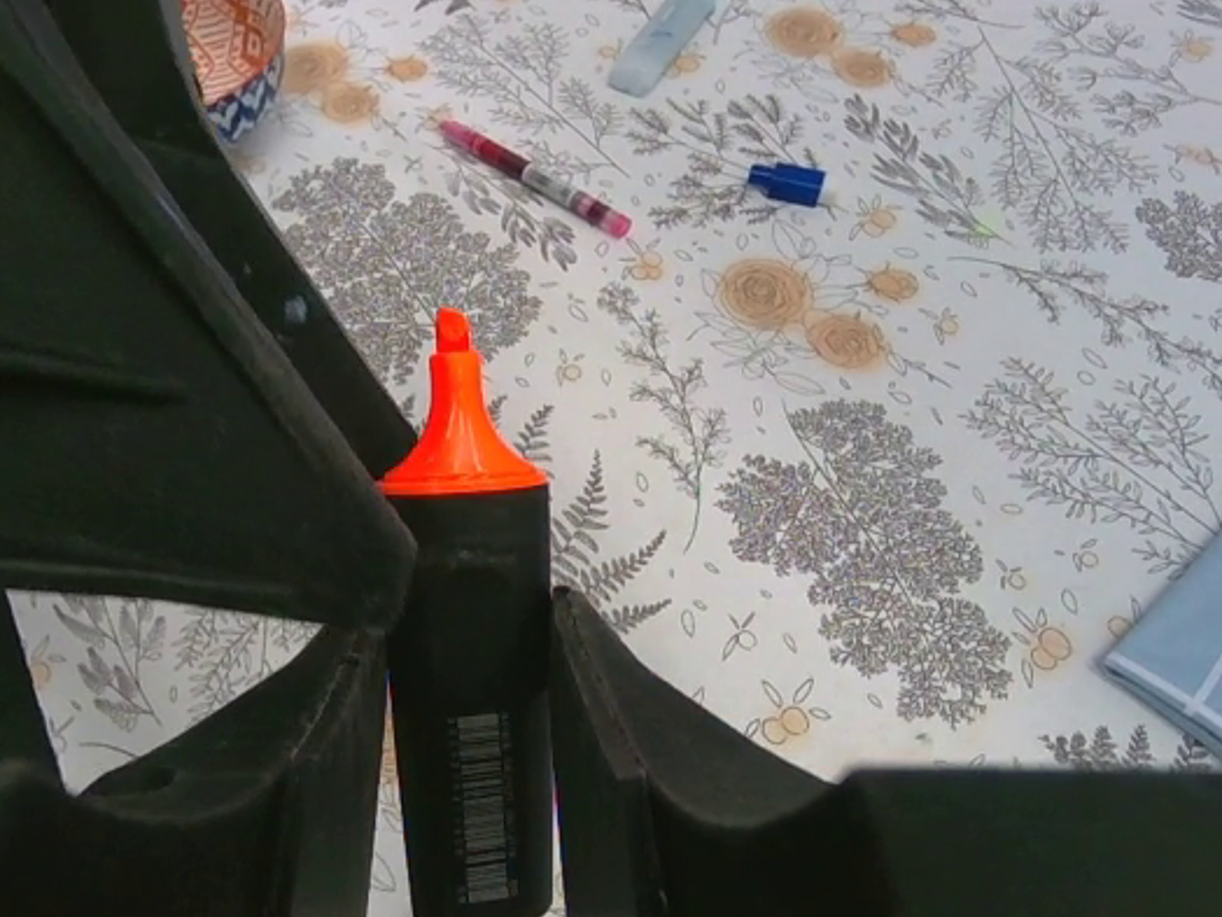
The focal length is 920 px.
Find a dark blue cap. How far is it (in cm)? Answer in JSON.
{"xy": [787, 185], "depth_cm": 41.5}
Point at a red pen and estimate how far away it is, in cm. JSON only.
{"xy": [537, 180], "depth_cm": 43.0}
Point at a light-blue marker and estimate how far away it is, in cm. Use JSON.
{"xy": [665, 31], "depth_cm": 46.2}
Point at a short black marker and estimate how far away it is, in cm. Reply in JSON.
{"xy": [472, 743], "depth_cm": 14.2}
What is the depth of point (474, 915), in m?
0.148
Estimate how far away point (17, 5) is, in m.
0.082
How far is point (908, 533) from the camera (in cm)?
33.6
